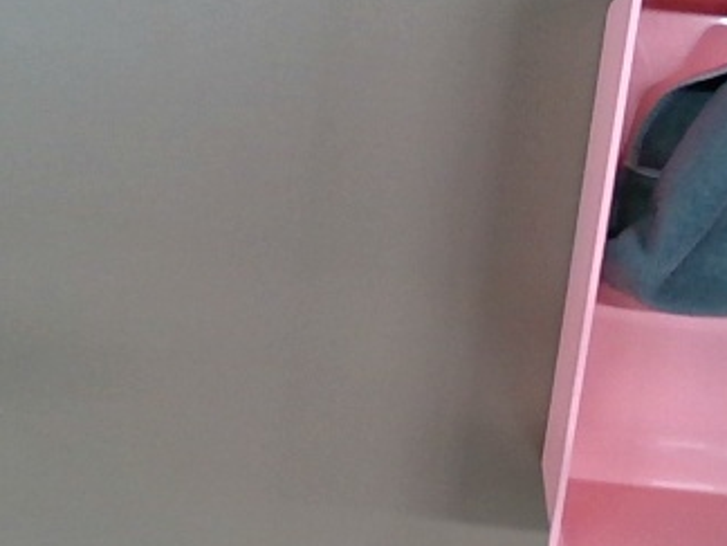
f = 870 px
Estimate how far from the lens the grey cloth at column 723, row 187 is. Roughly 45.8 cm.
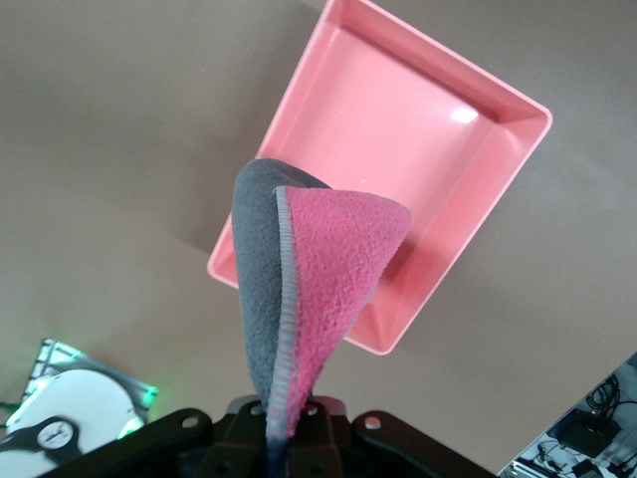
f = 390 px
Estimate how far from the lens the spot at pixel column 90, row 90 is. Roughly 47.3 cm.
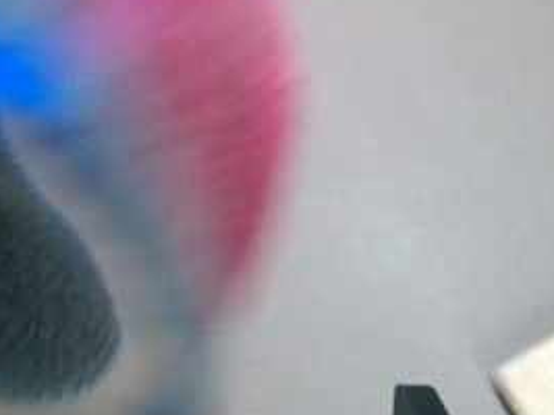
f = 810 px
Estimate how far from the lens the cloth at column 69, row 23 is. Roughly 16.0 cm.
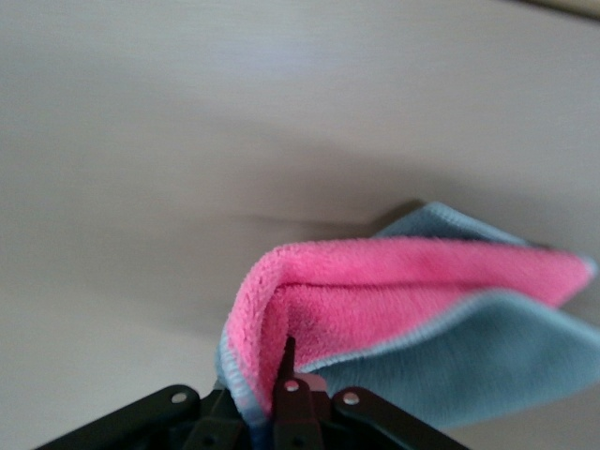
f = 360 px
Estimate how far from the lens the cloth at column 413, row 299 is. Roughly 16.5 cm.
